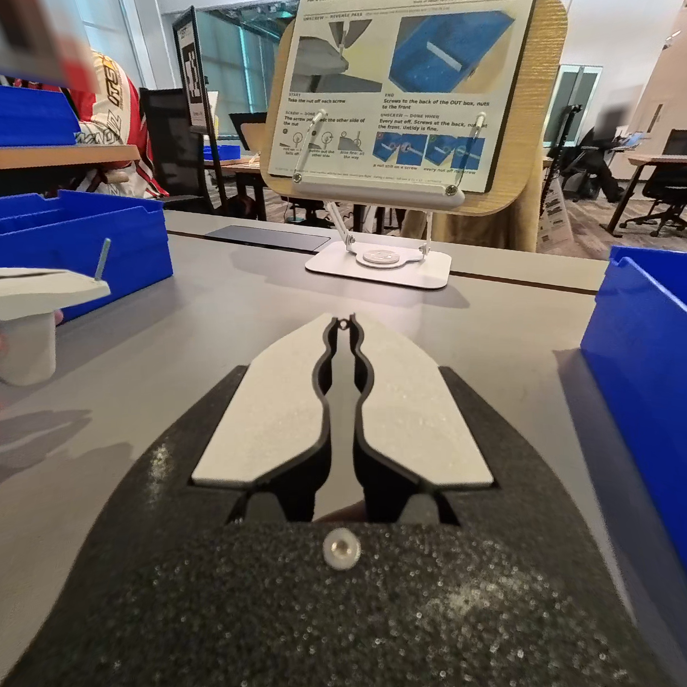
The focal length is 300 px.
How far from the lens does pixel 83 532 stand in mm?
168

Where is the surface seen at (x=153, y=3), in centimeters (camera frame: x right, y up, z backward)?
(-282.4, 505.1, -444.2)

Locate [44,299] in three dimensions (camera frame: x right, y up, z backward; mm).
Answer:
(-161, 24, -164)

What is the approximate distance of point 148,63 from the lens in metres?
4.703

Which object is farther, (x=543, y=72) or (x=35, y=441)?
(x=543, y=72)

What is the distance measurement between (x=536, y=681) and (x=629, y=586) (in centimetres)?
18.0

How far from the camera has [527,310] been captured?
0.384 meters

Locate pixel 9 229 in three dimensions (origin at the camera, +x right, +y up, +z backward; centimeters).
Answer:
(-46.1, 15.9, -41.9)

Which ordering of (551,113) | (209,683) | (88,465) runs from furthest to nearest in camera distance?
(551,113)
(88,465)
(209,683)

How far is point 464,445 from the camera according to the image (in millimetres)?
71

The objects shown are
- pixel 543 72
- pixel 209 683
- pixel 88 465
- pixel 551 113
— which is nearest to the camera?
pixel 209 683

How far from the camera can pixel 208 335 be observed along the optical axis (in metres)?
0.329

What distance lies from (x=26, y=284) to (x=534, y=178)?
1.777 metres

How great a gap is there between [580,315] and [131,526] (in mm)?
465

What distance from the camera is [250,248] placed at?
1.872 feet

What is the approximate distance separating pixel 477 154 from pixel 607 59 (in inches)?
273.13

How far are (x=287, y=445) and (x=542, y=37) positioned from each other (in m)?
0.478

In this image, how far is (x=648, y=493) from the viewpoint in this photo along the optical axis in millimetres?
189

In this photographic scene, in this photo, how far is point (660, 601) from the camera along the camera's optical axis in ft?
0.476

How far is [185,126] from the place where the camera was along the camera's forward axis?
4.351 ft

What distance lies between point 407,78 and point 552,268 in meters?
0.363

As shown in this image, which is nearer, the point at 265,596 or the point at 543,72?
the point at 265,596
